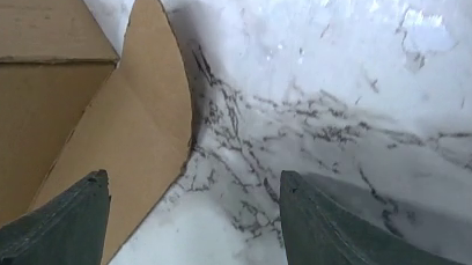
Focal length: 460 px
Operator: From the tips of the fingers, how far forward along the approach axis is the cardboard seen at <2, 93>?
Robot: 44mm more.
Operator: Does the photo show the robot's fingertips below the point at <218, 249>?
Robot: No.
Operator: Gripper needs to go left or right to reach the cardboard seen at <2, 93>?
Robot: Left, judging by the image.
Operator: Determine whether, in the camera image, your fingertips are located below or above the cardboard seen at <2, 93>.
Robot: The fingertips appear below the cardboard seen at <2, 93> in the camera image.
